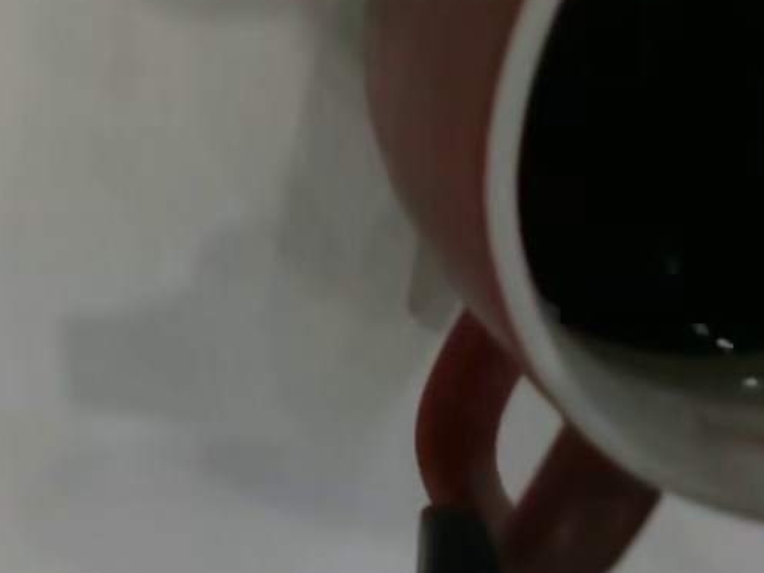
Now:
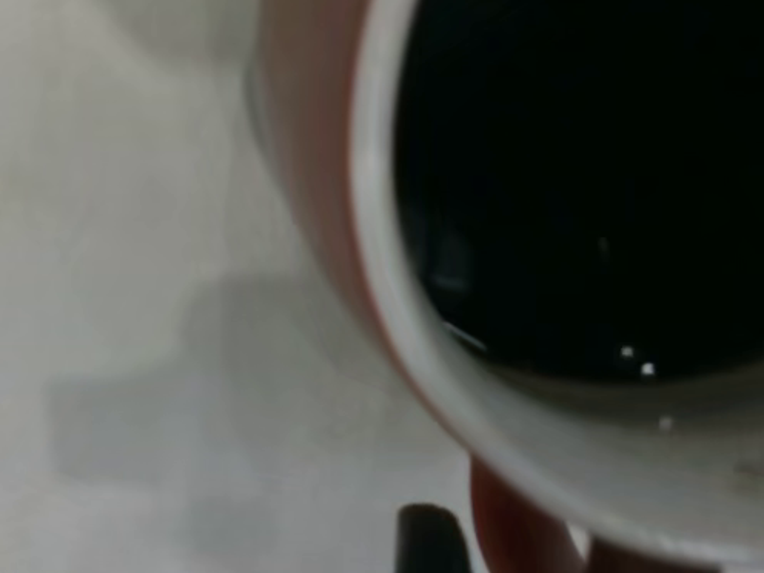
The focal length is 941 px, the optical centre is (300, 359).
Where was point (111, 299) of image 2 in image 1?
out of view
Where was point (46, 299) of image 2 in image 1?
out of view
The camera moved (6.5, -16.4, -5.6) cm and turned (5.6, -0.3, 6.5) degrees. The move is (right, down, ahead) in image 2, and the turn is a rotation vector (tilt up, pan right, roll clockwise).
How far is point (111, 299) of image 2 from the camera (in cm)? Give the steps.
Same point in image 1: out of view, so can't triangulate
Depth ≈ 19.0 cm
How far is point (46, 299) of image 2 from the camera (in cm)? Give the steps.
Same point in image 1: out of view, so can't triangulate
Depth ≈ 18.7 cm
